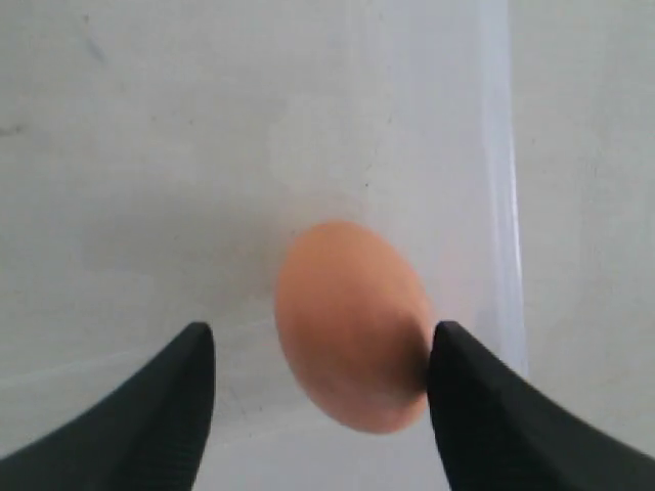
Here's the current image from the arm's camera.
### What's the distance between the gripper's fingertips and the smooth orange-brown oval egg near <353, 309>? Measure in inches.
About 0.5 inches from the smooth orange-brown oval egg near <353, 309>.

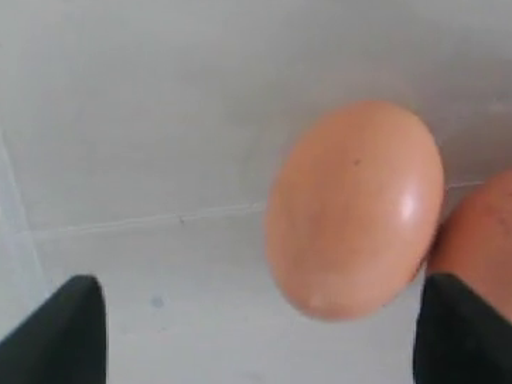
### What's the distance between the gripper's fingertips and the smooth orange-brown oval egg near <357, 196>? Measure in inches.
About 2.0 inches from the smooth orange-brown oval egg near <357, 196>.

